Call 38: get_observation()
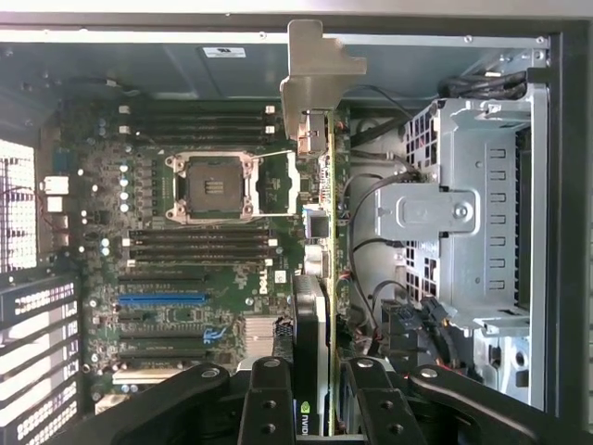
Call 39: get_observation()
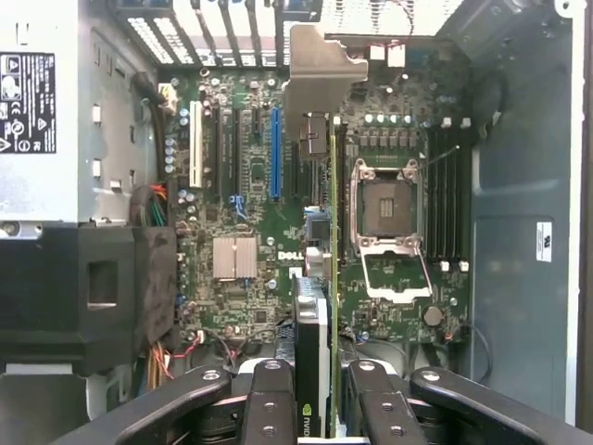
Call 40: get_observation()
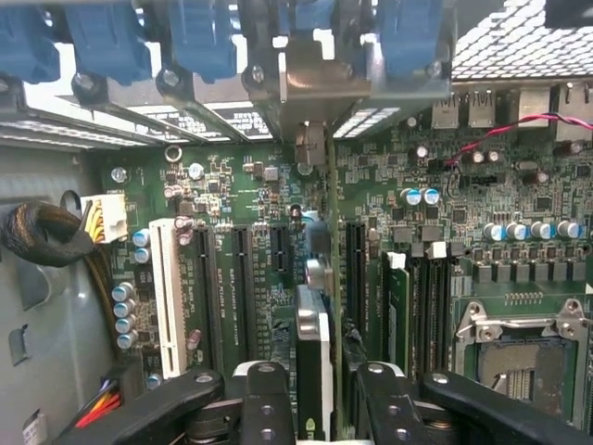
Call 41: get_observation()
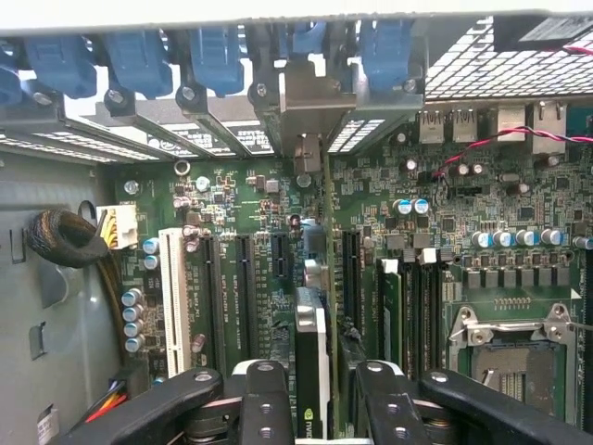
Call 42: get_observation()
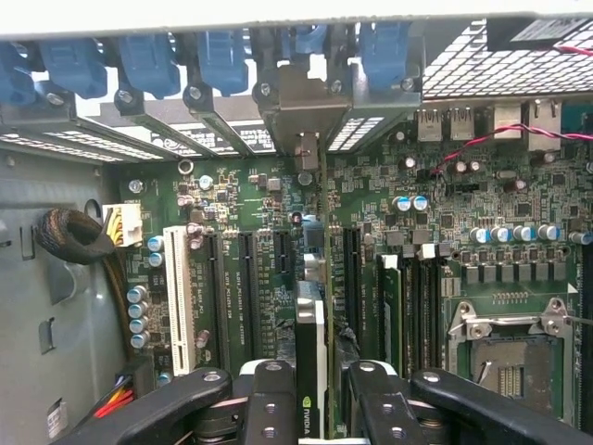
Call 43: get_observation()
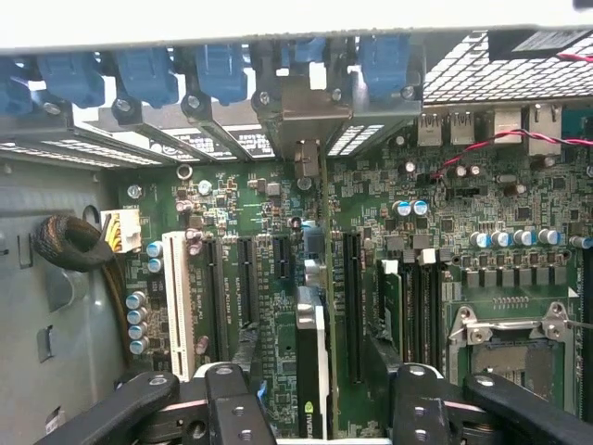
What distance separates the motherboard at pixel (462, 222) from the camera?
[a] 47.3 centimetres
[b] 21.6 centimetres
[b] 21.6 centimetres
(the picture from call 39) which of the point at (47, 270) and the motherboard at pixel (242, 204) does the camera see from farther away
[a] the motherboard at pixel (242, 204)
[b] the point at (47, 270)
[a] the motherboard at pixel (242, 204)
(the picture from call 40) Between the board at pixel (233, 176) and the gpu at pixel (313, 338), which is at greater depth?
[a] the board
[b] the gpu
[a] the board
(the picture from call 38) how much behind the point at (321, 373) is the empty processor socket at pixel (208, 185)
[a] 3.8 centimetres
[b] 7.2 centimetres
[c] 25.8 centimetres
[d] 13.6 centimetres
[c] 25.8 centimetres
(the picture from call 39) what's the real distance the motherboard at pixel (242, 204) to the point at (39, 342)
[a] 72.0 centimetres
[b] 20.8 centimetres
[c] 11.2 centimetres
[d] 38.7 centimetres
[b] 20.8 centimetres
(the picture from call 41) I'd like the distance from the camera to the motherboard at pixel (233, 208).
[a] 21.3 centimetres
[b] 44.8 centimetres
[a] 21.3 centimetres
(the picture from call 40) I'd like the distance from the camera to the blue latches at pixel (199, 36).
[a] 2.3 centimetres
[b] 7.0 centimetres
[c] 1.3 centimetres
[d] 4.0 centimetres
[b] 7.0 centimetres
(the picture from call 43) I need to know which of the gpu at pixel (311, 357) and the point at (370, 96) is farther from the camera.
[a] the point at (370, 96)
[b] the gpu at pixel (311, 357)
[b] the gpu at pixel (311, 357)
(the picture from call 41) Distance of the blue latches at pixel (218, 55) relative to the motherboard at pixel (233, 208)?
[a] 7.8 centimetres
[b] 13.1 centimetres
[b] 13.1 centimetres
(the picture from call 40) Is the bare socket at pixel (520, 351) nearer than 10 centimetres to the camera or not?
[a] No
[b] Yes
[a] No
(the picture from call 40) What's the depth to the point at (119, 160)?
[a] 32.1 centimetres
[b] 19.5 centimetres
[b] 19.5 centimetres
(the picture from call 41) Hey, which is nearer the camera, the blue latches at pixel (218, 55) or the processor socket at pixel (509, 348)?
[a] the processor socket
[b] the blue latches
[b] the blue latches
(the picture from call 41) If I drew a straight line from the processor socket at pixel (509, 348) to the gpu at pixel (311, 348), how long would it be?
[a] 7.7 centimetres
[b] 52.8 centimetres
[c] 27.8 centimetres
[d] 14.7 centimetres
[d] 14.7 centimetres
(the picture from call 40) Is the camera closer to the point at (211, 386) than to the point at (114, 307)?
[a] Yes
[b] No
[a] Yes
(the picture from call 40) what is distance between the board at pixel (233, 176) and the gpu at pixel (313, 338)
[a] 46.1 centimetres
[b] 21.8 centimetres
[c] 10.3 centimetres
[c] 10.3 centimetres
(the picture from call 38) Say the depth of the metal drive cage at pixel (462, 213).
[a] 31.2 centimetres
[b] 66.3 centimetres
[a] 31.2 centimetres
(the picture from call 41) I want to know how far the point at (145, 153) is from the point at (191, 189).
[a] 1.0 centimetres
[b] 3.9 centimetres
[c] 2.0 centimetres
[b] 3.9 centimetres
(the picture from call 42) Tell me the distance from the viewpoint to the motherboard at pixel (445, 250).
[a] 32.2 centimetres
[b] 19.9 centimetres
[b] 19.9 centimetres
